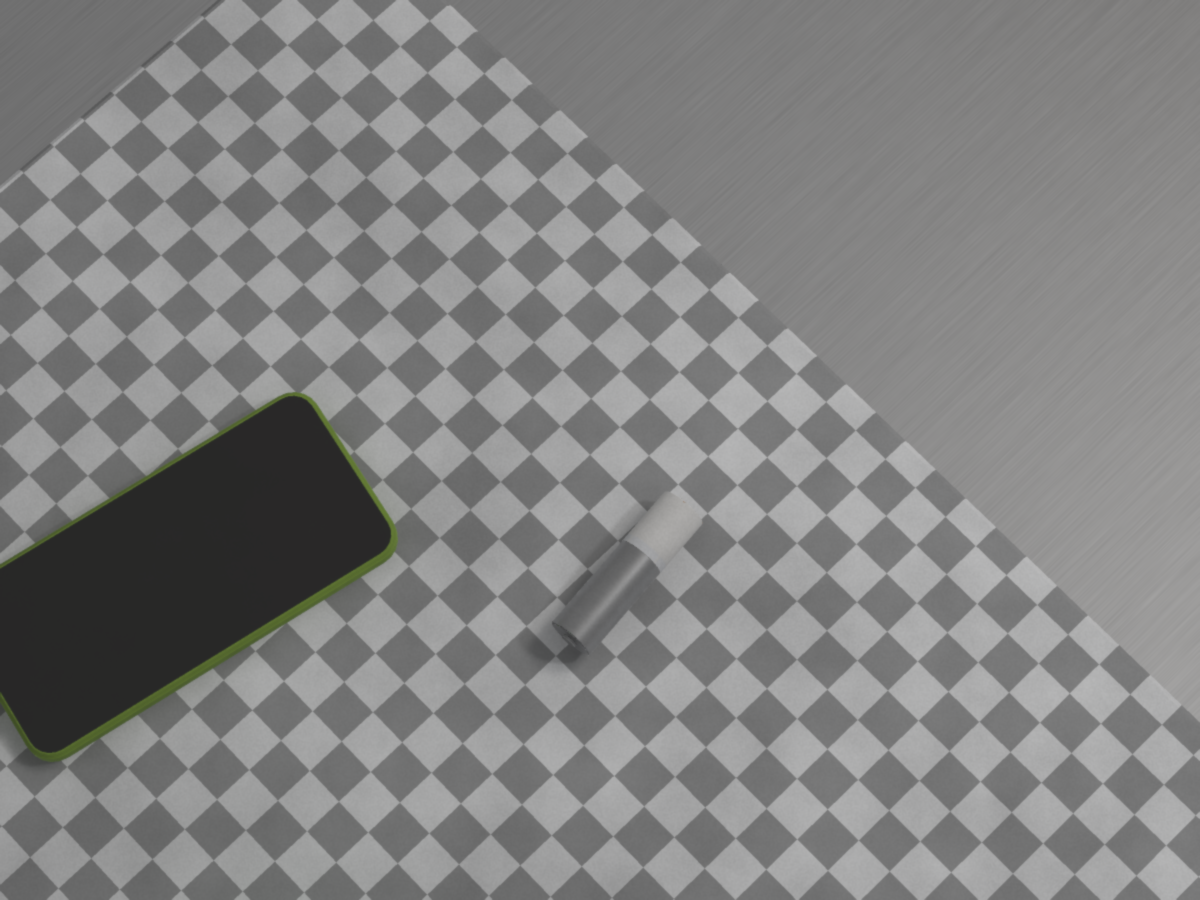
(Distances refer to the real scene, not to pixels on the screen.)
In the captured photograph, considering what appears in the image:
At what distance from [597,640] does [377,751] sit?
90 mm

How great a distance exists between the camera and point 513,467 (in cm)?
112.4

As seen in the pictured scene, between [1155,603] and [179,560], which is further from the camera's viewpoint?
[1155,603]

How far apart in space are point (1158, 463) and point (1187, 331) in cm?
9.4

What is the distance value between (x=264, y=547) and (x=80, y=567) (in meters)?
0.068

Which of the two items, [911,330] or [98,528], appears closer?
[98,528]

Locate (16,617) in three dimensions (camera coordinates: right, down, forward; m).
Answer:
(-0.213, 0.061, 1.101)

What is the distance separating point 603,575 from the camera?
1094mm

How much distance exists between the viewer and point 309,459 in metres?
1.117

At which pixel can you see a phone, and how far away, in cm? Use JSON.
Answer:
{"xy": [182, 574], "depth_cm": 110.5}

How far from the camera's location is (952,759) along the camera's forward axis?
109.0 centimetres

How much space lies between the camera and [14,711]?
3.578 feet

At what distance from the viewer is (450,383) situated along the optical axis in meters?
1.134

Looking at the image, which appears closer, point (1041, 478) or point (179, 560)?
point (179, 560)

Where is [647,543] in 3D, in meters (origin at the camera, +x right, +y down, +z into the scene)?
(0.017, 0.034, 1.096)

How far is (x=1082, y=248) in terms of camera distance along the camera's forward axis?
2011 mm

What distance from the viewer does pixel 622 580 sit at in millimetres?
1092

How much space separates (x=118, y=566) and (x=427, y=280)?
0.524ft
